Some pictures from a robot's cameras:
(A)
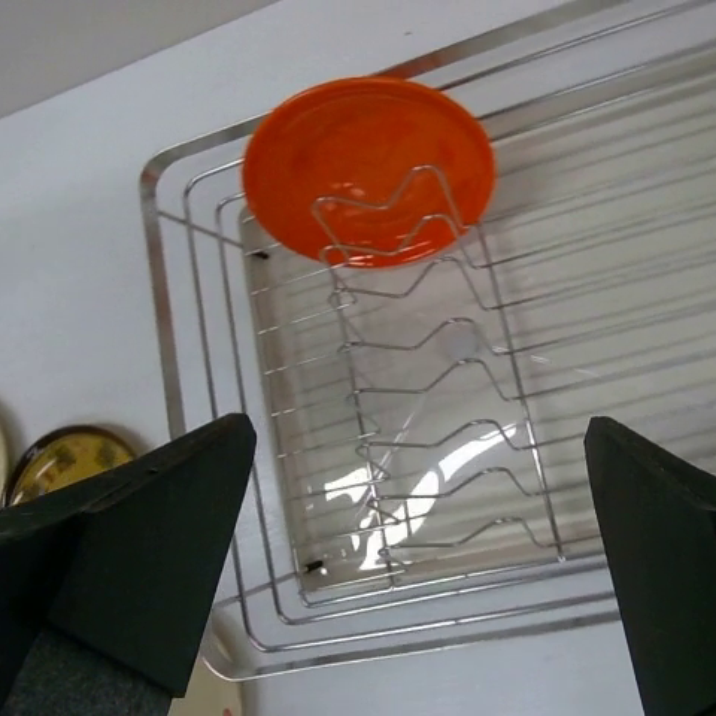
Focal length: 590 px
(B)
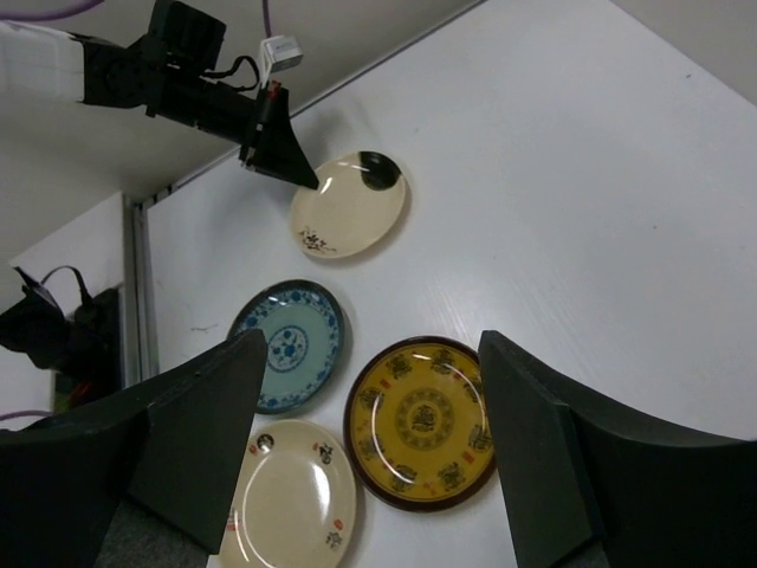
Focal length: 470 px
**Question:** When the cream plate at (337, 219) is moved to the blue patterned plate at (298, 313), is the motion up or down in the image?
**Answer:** Down.

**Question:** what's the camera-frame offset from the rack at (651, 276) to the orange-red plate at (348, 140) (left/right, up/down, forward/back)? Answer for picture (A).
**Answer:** Left: 192 millimetres; up: 68 millimetres; back: 60 millimetres.

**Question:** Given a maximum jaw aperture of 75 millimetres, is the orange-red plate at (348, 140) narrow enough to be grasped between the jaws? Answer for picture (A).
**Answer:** No.

